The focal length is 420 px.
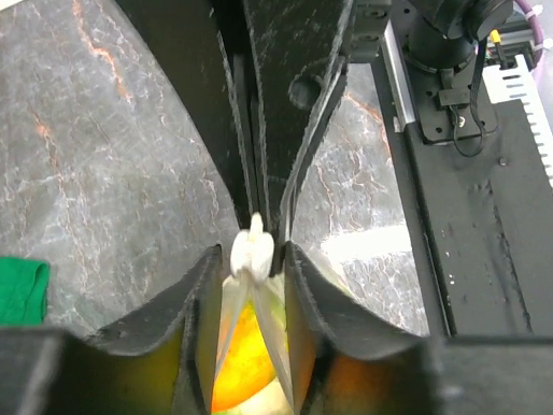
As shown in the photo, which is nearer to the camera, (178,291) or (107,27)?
(178,291)

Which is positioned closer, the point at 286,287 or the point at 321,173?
the point at 286,287

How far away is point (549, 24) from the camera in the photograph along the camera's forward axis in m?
0.437

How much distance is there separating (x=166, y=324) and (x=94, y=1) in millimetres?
544

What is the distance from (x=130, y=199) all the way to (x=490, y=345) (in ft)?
1.403

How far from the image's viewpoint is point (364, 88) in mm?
437

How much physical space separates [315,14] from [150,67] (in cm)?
43.4

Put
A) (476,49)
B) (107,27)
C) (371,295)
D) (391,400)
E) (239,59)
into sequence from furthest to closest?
(107,27) → (476,49) → (371,295) → (239,59) → (391,400)

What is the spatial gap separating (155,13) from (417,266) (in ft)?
1.165

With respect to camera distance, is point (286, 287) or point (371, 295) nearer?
point (286, 287)

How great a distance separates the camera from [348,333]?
0.076 m

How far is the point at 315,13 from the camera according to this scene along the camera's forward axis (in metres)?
0.080

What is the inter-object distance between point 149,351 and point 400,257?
35.5cm

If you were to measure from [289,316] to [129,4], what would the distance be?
0.277 ft

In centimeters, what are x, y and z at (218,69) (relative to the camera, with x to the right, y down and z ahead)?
(-1.3, -3.2, 9.7)

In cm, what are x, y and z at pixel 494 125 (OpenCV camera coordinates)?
(20.6, -7.8, 40.6)

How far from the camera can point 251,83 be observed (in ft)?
0.339

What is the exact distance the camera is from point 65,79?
47.5cm

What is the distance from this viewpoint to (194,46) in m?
0.091

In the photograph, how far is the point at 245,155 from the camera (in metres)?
0.118

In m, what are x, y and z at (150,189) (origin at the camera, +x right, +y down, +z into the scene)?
(-0.130, -0.018, 0.429)

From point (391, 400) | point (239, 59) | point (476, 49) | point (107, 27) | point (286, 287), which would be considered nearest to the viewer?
point (391, 400)

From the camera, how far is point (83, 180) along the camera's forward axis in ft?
1.438
